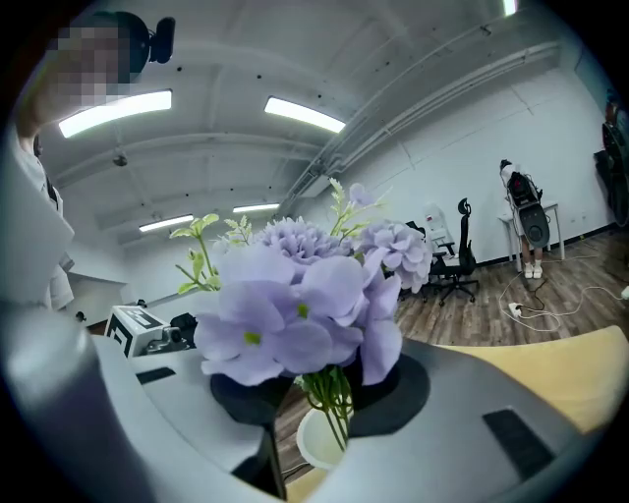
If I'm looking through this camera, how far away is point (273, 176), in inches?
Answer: around 156.9 in
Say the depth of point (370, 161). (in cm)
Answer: around 328.8 cm
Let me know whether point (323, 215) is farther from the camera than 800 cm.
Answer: no
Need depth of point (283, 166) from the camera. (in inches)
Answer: around 138.1 in
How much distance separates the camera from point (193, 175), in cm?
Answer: around 260.6 cm
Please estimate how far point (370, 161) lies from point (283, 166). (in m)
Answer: around 2.206 m
